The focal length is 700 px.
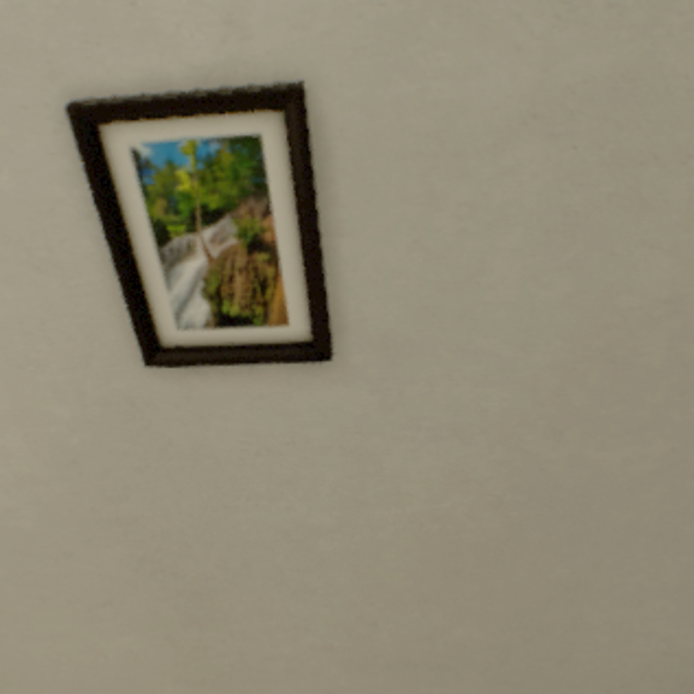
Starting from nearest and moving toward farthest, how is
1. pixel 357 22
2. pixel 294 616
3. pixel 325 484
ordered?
pixel 357 22, pixel 325 484, pixel 294 616

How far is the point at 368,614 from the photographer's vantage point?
107 cm

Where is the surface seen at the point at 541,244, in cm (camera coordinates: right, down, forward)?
(19, -10, 68)

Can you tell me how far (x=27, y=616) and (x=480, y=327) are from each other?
0.87 metres

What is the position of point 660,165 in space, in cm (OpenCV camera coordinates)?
(28, -16, 63)

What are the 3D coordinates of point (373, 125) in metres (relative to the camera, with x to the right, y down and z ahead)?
(0.02, -0.20, 0.62)

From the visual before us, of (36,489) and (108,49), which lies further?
(36,489)

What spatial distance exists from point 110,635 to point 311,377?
647 mm

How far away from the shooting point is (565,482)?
0.88 m

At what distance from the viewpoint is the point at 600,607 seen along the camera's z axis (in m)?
1.03

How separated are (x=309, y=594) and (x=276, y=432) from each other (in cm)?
33

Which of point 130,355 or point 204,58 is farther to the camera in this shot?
point 130,355

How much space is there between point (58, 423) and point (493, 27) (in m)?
0.66

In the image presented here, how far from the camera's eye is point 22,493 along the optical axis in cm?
93

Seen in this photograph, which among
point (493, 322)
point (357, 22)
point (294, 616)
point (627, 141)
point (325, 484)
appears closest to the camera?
point (357, 22)

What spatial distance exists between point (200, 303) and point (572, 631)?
2.47ft

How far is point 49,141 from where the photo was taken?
632mm

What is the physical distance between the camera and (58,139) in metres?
0.63

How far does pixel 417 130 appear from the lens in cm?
62

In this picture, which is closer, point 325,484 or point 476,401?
point 476,401

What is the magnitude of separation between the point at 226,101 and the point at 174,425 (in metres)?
0.41

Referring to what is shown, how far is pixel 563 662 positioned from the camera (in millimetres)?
1120

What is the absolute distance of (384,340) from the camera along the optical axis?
2.49 ft
